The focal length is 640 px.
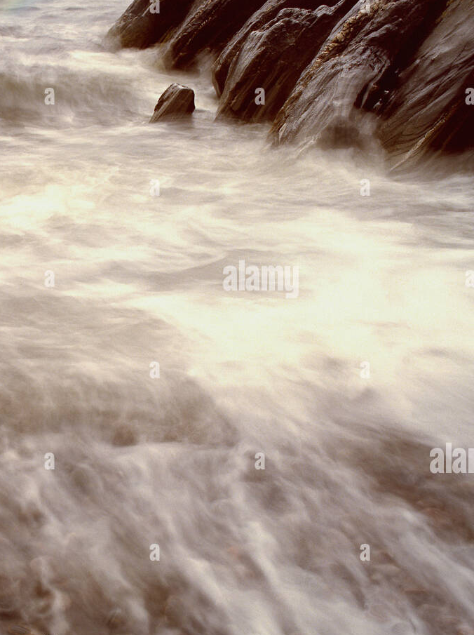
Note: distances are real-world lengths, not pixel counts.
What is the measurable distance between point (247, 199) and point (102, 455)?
4.82m

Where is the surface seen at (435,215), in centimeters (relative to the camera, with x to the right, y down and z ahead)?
(195, -100, 626)

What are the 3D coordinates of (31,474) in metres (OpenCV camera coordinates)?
(-0.83, 0.64, 2.65)

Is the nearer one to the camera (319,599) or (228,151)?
(319,599)

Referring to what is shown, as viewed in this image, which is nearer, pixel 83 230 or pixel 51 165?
pixel 83 230

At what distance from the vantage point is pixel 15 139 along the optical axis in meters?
10.1

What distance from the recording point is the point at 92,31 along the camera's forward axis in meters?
18.2

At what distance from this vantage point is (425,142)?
729 centimetres

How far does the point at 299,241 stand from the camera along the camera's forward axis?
5.81 metres

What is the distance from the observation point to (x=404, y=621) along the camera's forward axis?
2.04m

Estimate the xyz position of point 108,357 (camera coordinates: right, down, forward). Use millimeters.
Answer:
(-714, 221, 3615)

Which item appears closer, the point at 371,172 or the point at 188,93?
the point at 371,172

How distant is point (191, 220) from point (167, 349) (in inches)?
121

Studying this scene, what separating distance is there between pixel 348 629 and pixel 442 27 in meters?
7.82

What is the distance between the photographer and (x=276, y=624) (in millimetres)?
2052

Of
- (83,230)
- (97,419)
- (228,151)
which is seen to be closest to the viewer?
(97,419)

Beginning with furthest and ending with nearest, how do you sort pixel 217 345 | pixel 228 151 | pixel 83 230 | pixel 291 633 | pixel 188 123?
pixel 188 123 → pixel 228 151 → pixel 83 230 → pixel 217 345 → pixel 291 633

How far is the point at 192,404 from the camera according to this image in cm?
317

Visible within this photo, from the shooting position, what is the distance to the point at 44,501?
252cm

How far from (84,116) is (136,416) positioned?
32.6 ft

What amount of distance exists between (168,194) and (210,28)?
8052 millimetres

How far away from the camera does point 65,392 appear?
10.6 feet

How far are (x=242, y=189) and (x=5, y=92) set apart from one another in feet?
22.0
